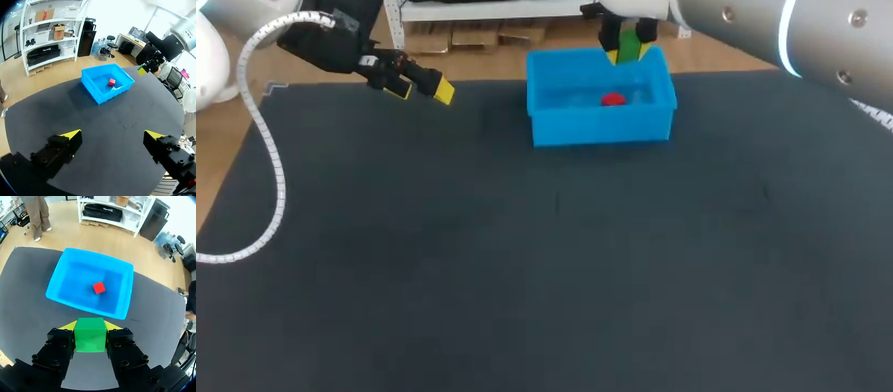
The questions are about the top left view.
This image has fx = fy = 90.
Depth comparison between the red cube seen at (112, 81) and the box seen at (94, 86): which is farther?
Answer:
The red cube is the farther one.
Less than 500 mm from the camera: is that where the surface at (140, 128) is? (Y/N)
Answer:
Y
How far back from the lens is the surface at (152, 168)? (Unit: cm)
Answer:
Maybe 21.7 cm.
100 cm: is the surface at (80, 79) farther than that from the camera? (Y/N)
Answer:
N
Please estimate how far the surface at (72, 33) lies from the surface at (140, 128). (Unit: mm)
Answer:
Approximately 1795 mm.
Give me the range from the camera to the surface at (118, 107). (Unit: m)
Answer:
It's about 0.380 m away.
